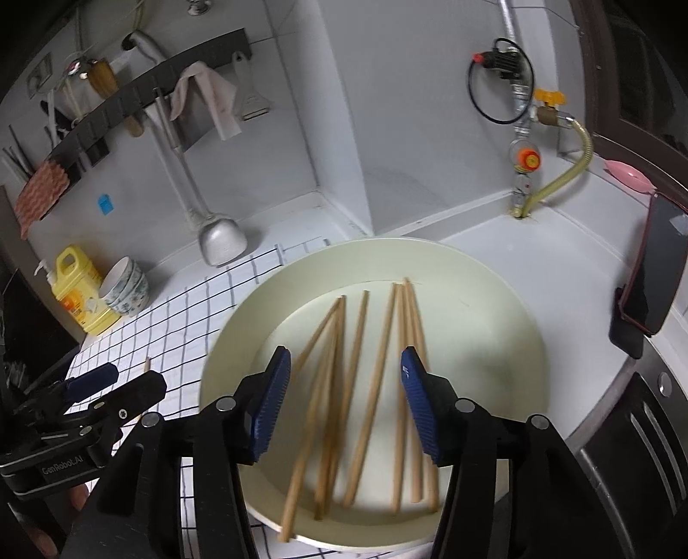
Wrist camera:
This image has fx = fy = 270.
Point (396, 100) to point (238, 340), how far?
(A) 32 centimetres
(B) 66 centimetres
(C) 16 centimetres
(D) 136 centimetres
-> (A)
What's the camera's distance to point (142, 290)?
(A) 19 centimetres
(B) 13 centimetres
(C) 44 centimetres
(D) 29 centimetres
-> (C)
Compare point (457, 95) with point (169, 208): which one is closer to the camera?
(A) point (169, 208)
(B) point (457, 95)
-> (B)
Do you think point (517, 371) or point (267, 348) is closer to the camera?
(A) point (267, 348)
(B) point (517, 371)
-> (B)
For this image, determine the depth of point (396, 100).
(A) 14 centimetres
(B) 25 centimetres
-> (B)
How far is point (238, 340) from where the picture was taken?
(A) 26 centimetres
(B) 41 centimetres
-> (A)
